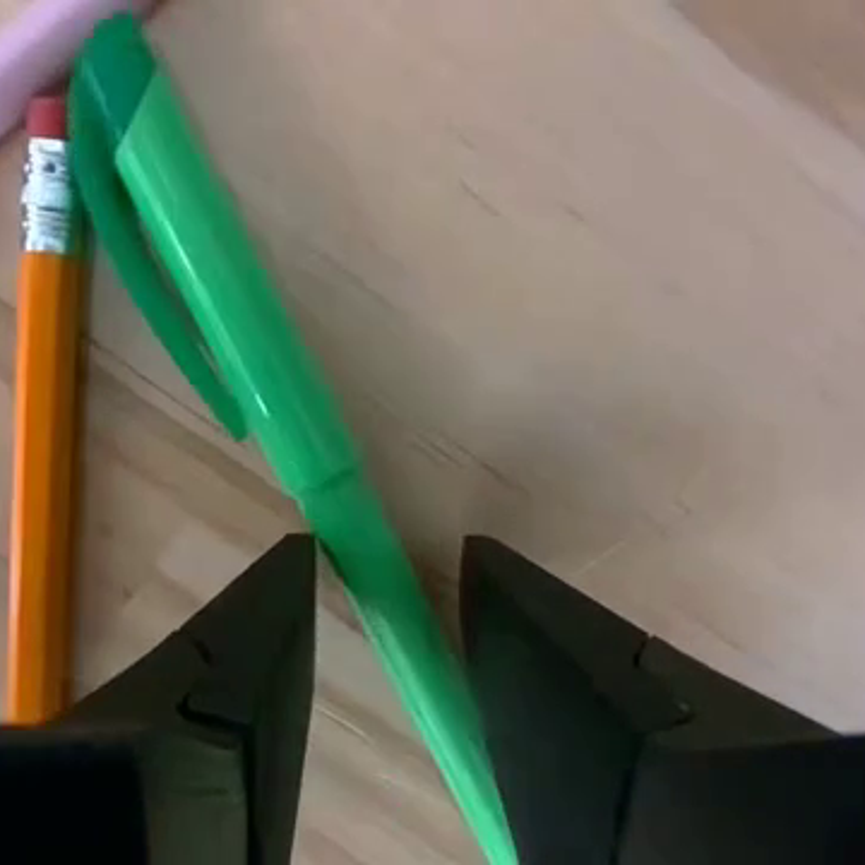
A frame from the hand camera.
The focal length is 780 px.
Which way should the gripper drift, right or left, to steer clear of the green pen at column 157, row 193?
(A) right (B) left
A
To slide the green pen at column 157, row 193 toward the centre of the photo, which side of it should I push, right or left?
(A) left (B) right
A
